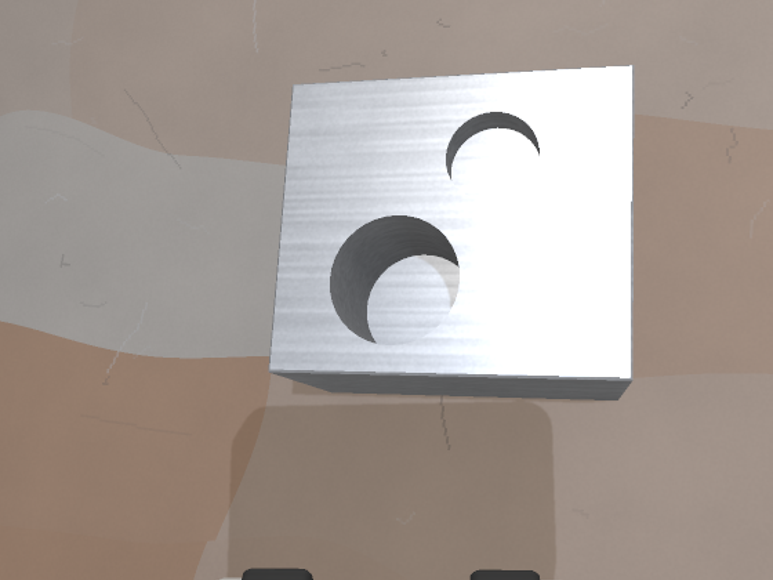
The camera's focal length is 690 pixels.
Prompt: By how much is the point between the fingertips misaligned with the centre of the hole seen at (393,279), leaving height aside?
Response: 2.3 in.

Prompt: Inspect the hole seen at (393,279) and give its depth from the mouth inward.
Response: 1.0 in.

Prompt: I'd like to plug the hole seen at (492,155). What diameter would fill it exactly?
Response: 0.7 in.

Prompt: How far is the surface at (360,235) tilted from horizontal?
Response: 89 degrees.

